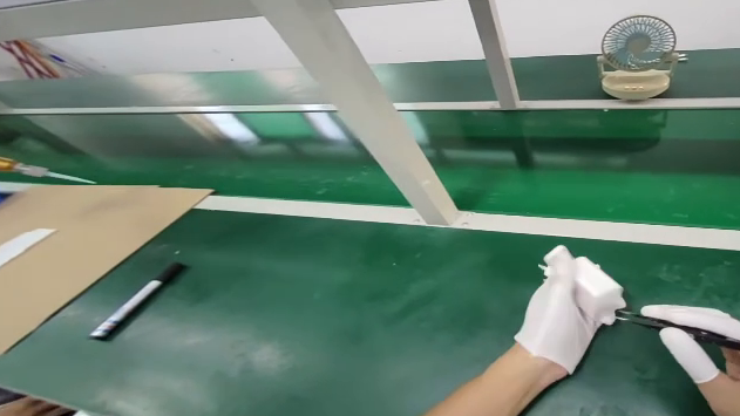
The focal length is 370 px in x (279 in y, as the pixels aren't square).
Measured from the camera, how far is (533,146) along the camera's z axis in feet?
2.948

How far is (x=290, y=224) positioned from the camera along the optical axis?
738 mm

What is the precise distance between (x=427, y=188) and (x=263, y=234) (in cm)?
35.0

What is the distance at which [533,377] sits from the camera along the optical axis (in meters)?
0.323

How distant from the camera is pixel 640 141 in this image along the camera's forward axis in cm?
76.2

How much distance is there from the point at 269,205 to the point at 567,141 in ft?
2.319

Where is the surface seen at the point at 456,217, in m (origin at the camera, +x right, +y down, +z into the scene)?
(0.129, 0.025, 0.592)

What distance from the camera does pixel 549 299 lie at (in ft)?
1.106

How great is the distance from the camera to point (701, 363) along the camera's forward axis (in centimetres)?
22.4

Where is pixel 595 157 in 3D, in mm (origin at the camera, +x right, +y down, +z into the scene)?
(574, -166, 850)

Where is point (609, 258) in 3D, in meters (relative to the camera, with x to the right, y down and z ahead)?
(0.309, 0.100, 0.441)

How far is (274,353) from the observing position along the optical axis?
57.1cm

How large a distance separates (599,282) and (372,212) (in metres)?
0.416

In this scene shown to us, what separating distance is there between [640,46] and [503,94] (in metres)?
0.326

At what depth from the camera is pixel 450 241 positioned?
1.899ft

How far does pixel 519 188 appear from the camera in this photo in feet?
1.994
